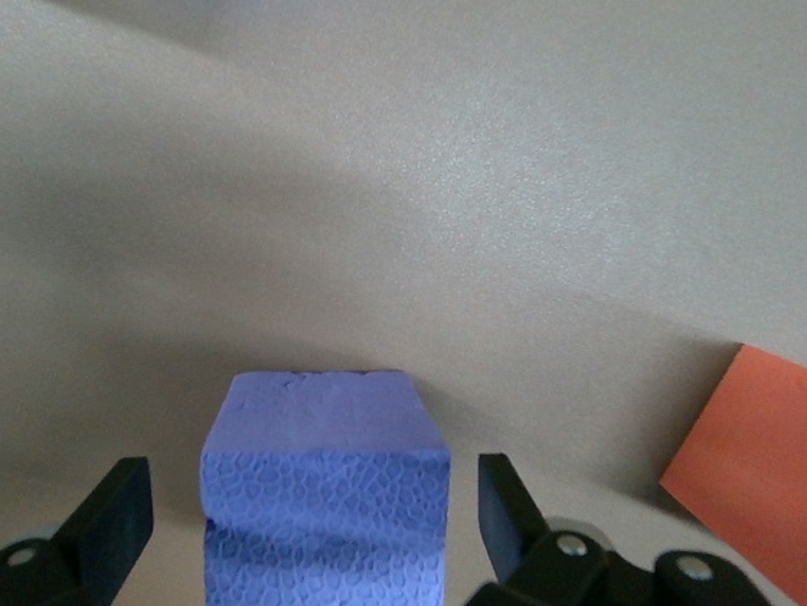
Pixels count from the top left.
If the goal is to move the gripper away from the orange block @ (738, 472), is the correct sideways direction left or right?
Left
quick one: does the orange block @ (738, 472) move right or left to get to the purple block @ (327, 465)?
Left
